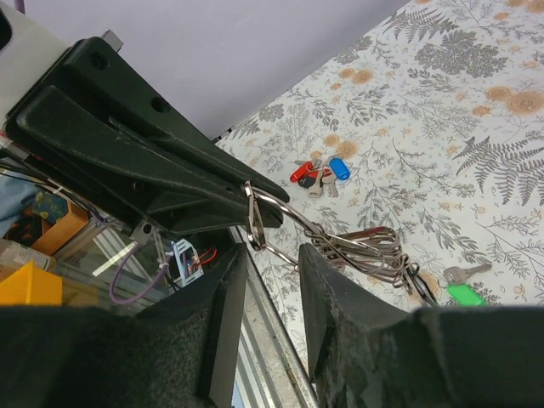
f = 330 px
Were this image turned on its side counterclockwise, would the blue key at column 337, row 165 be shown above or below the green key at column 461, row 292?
below

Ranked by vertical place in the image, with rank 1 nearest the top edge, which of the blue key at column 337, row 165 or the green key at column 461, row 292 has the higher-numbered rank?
the green key

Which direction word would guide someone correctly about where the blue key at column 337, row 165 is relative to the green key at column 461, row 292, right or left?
left

